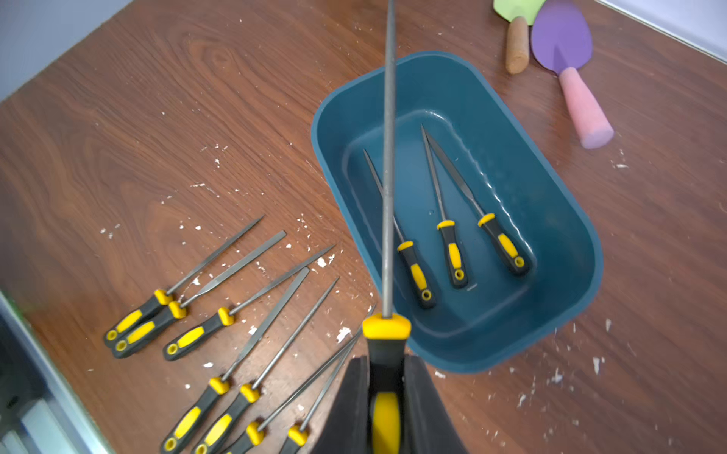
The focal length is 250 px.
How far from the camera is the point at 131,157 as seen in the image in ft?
1.034

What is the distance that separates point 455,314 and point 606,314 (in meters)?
0.142

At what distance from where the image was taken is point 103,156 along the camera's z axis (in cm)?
31.8

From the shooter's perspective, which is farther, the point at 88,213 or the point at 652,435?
the point at 88,213

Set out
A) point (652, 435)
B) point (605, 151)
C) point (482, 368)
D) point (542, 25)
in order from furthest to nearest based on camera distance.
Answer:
point (542, 25) → point (605, 151) → point (652, 435) → point (482, 368)

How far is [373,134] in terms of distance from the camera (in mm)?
297

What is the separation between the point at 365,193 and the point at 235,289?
164 mm

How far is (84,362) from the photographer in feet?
0.810

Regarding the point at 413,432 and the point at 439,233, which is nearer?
the point at 413,432

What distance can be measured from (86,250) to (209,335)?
0.180 metres

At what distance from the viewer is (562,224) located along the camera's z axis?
0.700 ft

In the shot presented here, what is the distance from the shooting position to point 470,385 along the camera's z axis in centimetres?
22.6

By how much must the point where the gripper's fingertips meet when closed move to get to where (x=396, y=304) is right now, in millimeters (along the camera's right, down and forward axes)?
(20, 15, 141)

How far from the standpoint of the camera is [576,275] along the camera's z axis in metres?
0.201

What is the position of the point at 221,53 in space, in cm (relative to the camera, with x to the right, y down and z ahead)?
(-21.2, -23.2, 36.4)

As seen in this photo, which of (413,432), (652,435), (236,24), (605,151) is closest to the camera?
(413,432)

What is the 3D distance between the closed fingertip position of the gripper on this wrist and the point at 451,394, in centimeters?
17.0

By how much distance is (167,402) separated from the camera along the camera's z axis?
23.4cm

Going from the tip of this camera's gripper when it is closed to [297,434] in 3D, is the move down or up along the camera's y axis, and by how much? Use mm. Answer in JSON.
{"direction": "down", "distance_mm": 112}

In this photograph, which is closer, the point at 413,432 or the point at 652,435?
the point at 413,432

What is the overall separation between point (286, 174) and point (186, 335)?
179 mm

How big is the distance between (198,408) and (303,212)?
0.188m

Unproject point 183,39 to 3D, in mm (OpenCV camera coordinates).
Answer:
(-276, -260, 377)

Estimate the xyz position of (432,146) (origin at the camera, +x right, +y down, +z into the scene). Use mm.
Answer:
(71, -86, 291)

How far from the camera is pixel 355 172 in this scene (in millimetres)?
293

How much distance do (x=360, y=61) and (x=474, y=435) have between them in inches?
16.16

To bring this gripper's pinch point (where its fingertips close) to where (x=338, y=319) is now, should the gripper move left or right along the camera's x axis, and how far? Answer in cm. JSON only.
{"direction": "left", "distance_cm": 3.5}
